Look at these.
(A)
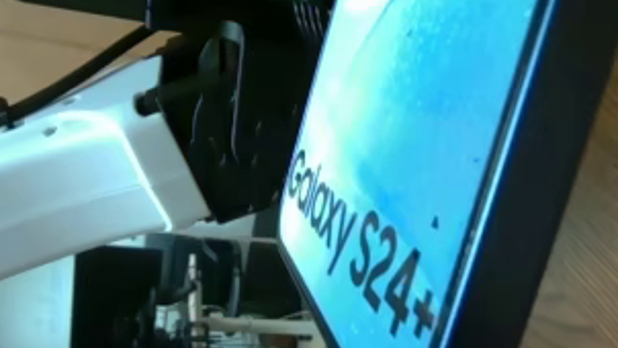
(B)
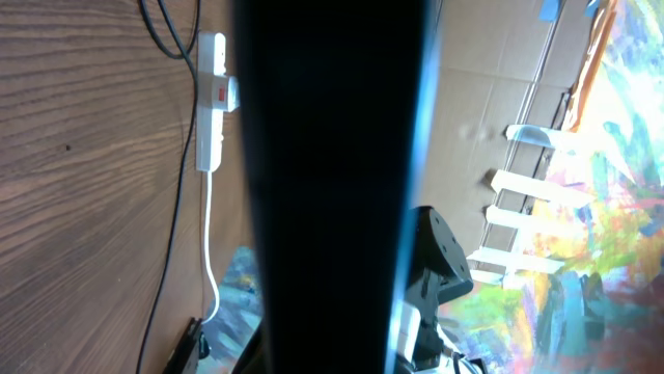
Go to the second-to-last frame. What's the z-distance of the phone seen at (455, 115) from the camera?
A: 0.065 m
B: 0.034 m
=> A: 0.065 m
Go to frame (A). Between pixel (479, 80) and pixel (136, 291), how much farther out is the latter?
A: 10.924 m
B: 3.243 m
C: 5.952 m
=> B: 3.243 m
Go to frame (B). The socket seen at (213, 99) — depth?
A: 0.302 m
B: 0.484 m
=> B: 0.484 m
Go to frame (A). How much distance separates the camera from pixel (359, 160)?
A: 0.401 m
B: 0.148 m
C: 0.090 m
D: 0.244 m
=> C: 0.090 m
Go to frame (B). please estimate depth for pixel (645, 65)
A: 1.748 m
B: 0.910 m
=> B: 0.910 m
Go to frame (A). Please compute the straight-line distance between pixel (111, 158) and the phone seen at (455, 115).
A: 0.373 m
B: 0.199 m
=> B: 0.199 m
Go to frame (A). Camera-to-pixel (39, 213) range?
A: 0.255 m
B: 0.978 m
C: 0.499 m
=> A: 0.255 m
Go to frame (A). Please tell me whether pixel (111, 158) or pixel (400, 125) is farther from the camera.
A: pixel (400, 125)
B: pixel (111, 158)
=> B: pixel (111, 158)
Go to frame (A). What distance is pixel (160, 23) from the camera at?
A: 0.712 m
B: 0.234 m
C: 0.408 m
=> B: 0.234 m
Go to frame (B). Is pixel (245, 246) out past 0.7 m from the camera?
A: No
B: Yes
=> B: Yes
